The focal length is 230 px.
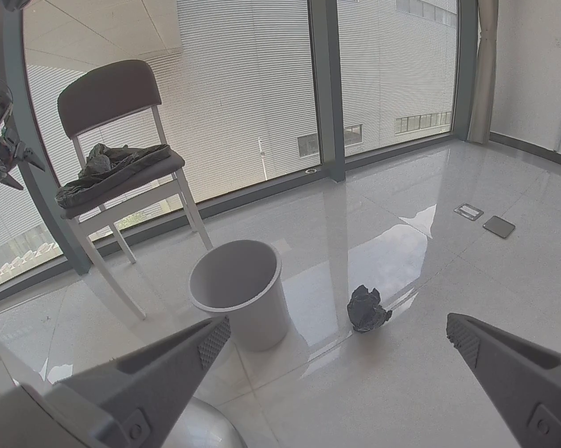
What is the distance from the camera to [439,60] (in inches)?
49.63

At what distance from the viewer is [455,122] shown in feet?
5.240

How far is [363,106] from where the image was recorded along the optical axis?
4.197ft

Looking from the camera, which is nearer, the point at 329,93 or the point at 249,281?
the point at 249,281

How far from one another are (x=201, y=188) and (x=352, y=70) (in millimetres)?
1092

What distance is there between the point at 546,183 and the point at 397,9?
1.549m

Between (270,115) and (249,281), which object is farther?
(270,115)

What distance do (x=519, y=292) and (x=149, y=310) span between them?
1.266 meters

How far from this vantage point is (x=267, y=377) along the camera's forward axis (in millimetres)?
535

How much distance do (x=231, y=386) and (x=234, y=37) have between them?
4.387 ft

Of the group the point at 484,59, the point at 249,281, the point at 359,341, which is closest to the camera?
the point at 359,341

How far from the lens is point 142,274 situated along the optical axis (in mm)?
953

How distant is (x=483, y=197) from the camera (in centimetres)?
89.2

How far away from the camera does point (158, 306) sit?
794 mm

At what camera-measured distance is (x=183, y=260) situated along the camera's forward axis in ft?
3.220

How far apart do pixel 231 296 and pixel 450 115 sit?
226.5 cm

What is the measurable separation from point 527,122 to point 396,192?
161.4 cm

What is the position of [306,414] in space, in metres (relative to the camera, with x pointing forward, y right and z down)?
(0.441, 0.036, 0.436)

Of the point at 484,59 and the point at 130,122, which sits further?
the point at 484,59

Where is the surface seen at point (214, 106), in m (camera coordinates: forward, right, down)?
(1.045, -0.341, -0.562)

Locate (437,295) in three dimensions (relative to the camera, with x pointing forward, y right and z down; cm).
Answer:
(58.2, 46.6, 23.2)

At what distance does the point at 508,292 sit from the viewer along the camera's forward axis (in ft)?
1.596

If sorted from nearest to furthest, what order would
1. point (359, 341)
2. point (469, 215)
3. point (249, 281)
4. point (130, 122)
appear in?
point (359, 341), point (249, 281), point (469, 215), point (130, 122)
